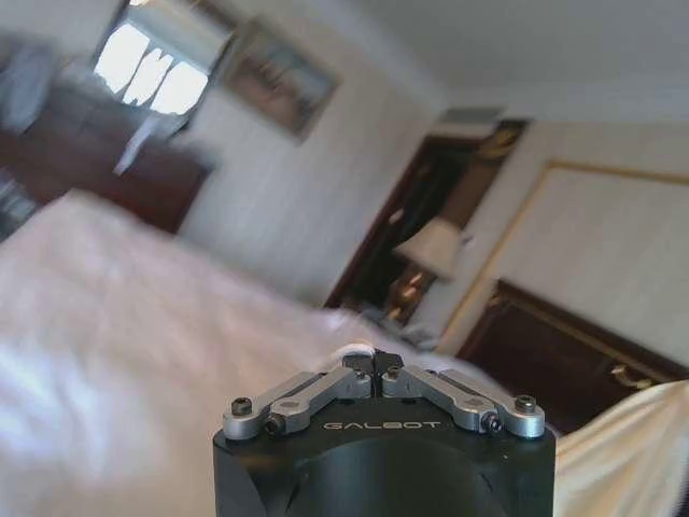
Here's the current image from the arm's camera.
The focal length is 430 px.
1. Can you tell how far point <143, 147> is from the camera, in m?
2.699 metres.
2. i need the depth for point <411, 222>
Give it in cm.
398.5 centimetres.
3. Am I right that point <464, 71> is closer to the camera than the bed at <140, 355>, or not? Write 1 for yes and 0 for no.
0
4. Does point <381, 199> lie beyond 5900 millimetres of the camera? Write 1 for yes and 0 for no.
0
